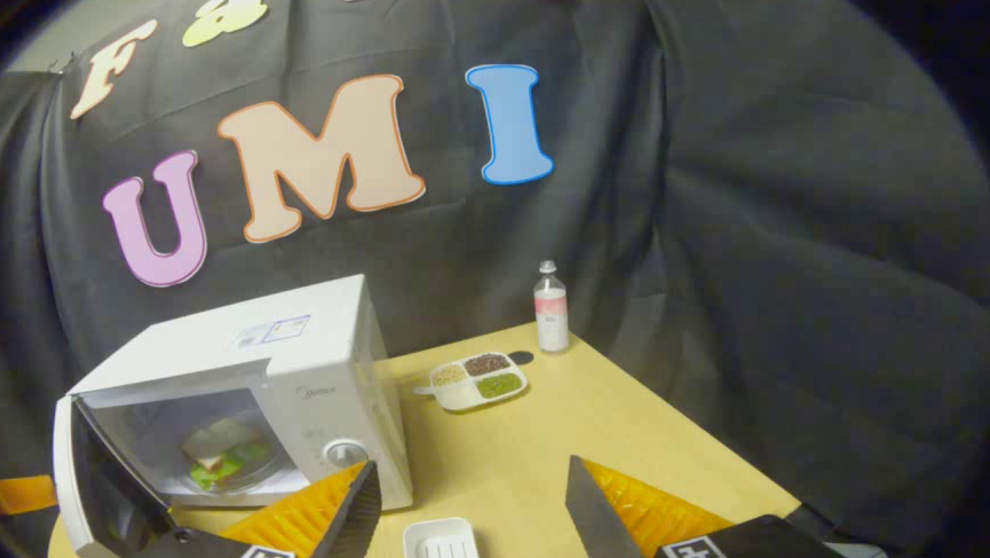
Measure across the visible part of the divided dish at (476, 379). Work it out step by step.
Actual span ≈ 16.4 cm
Edges: (430, 394), (521, 369)
Span in pixels = √((521 - 430)² + (394 - 369)²) = 94 px
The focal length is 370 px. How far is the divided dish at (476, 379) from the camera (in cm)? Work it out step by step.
Depth = focal length · actual span / span in pixels = 370 · 16.4 / 94 = 64.6 cm
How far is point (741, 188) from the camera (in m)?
0.577
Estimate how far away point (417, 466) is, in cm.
46.1
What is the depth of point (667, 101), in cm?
64.0
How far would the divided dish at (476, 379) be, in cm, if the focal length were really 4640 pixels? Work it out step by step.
Depth = focal length · actual span / span in pixels = 4640 · 16.4 / 94 = 809.5 cm
